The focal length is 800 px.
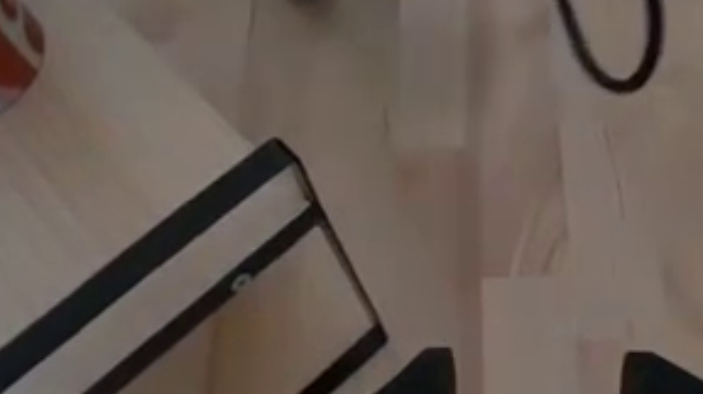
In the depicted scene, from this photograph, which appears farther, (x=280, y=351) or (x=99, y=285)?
(x=280, y=351)

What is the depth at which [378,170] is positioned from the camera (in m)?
0.44

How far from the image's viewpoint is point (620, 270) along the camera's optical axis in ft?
1.26

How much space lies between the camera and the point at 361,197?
0.43 m

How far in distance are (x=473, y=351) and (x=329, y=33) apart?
21.8cm

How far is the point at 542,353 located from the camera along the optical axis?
37.3 centimetres

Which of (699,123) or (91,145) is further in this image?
(699,123)

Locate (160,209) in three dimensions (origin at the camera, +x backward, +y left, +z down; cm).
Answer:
(-27.3, 6.1, 0.5)

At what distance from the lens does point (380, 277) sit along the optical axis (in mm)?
407

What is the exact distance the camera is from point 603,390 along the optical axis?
0.36 meters

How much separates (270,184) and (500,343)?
0.19 meters

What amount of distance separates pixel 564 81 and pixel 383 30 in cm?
11.4

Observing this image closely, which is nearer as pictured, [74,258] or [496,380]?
[74,258]

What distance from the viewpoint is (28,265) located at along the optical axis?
0.27 meters

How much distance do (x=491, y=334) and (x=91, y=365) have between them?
0.21m

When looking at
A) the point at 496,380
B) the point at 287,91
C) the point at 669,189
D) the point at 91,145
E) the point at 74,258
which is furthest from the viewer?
the point at 287,91

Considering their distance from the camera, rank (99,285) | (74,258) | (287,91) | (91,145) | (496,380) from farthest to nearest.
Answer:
(287,91) → (496,380) → (91,145) → (74,258) → (99,285)

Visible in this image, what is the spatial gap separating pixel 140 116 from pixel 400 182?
17.1cm

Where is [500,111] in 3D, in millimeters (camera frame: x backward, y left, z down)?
(-444, -85, -48)

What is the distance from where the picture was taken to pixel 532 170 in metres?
0.42

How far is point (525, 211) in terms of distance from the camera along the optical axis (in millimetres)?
411

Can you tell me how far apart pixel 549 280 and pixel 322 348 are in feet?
0.39

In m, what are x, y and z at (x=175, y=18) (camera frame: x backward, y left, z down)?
(-0.515, 0.104, -0.108)
